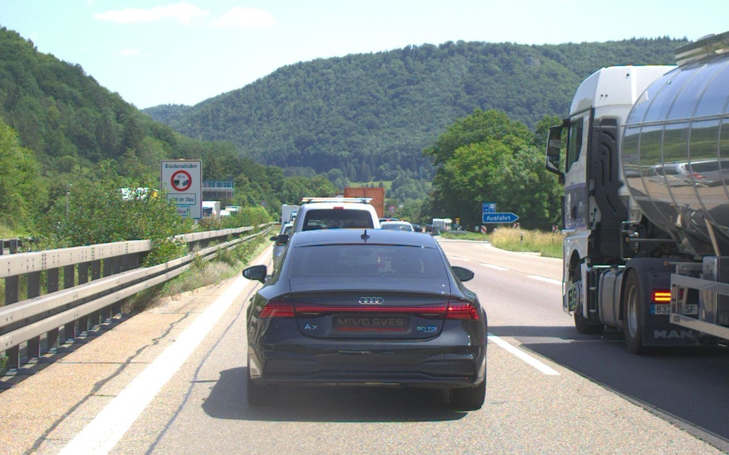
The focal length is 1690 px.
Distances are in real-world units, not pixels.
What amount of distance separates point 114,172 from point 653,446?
18475mm

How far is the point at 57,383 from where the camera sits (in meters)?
15.1

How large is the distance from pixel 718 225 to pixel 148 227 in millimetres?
12611

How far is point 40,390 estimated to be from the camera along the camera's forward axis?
14516 millimetres

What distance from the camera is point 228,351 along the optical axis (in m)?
19.1

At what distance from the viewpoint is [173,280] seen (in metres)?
27.2

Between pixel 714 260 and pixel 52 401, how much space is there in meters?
8.47

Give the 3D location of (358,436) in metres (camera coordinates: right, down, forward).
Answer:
(-0.05, 1.43, 11.64)

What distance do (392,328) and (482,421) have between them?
1.23m

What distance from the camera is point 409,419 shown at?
12517 millimetres

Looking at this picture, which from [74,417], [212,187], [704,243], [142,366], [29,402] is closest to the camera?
[74,417]

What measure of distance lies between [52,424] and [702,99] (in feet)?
28.4

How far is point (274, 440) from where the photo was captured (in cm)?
1135

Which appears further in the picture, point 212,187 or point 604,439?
point 212,187

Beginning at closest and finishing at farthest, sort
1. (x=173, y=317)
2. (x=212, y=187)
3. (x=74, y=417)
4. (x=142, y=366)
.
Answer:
(x=74, y=417), (x=142, y=366), (x=173, y=317), (x=212, y=187)

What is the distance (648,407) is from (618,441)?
214 cm

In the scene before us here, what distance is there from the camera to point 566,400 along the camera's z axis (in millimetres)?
14356

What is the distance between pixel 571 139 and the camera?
76.3 ft

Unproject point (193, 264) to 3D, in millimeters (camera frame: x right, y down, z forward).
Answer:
(-3360, 733, 33142)

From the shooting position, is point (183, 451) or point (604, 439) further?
point (604, 439)

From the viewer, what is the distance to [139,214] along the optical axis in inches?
1105

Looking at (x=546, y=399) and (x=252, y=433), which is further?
(x=546, y=399)

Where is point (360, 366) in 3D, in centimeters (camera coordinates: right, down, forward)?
(-3, 98, 1200)
